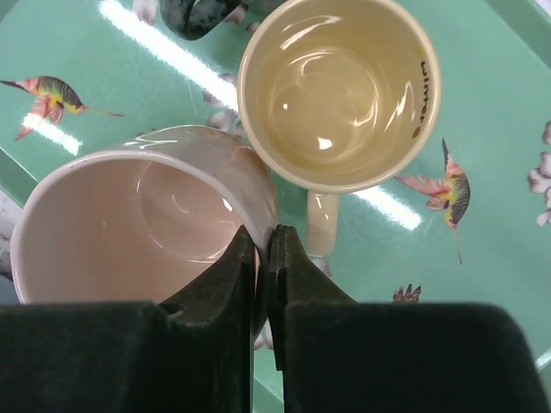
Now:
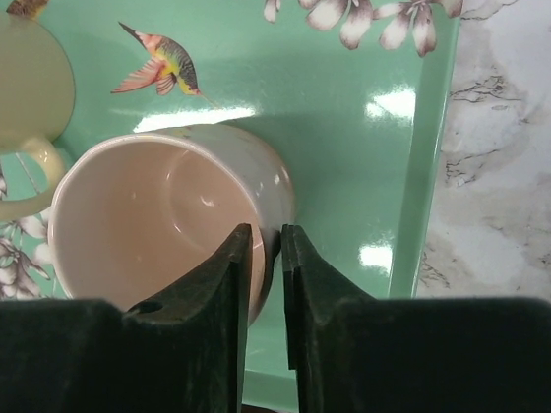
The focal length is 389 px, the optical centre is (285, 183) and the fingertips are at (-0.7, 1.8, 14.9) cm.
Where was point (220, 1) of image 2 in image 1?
[518, 185]
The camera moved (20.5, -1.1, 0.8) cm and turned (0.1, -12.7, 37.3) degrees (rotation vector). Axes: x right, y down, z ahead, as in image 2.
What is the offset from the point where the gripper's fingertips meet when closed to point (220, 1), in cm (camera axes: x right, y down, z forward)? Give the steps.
Same point in image 1: (518, 185)
Lens distortion: small
Without the rotation = (518, 185) rotated by (-0.1, 12.7, -37.3) degrees = (591, -10)
Parallax in x = 591 - 220 = 371 px
Pixels from centre = 591 - 285 = 306 px
Depth = (focal length * move right - pixels from centre * move ahead) / parallax = (389 * 20.5 - 306 * 0.8) / 371 = (7974.5 - 244.8) / 371 = 7729.7 / 371 = 20.8 cm
Right of the camera = (x - centre x) * depth / focal length = (220 - 285) * 20.8 / 389 = -3.5 cm
Down from the camera = (y - centre y) * depth / focal length = (1 - 183) * 20.8 / 389 = -9.7 cm
Offset = (right, down, depth) - fingertips = (-3.5, -9.7, 20.8) - (-0.7, 1.8, 14.9) = (-2.8, -11.5, 5.9) cm
Would closing now pinch that exact spot? no
